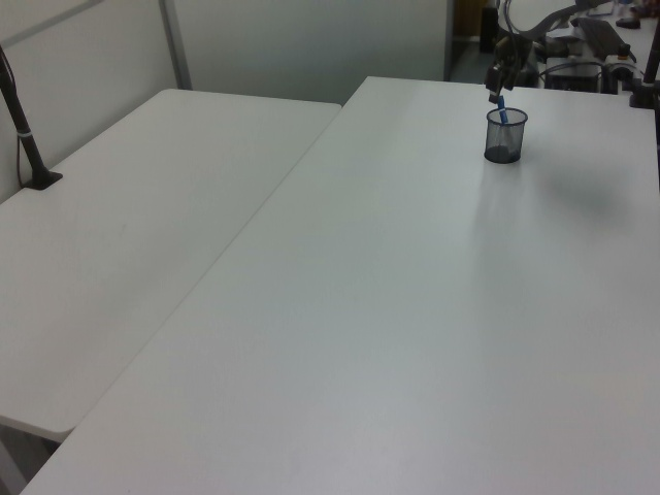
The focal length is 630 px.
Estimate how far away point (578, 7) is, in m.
1.067
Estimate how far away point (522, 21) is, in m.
1.142
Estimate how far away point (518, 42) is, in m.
1.306
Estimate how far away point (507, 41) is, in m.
1.312
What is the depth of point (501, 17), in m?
1.290
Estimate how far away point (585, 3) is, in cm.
105.4
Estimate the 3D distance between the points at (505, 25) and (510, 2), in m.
0.135
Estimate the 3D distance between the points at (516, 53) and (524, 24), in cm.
18.5
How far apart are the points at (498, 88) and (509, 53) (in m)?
0.080
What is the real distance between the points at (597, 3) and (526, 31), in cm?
13.8
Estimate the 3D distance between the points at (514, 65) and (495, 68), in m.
0.050
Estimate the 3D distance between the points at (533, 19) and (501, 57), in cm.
21.8
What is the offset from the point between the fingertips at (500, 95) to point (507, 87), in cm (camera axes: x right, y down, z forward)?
2.0, -2.2, 1.3
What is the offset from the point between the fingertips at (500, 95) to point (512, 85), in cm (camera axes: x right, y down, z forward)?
2.7, -2.4, 0.2
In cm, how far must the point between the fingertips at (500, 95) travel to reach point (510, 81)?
3.9
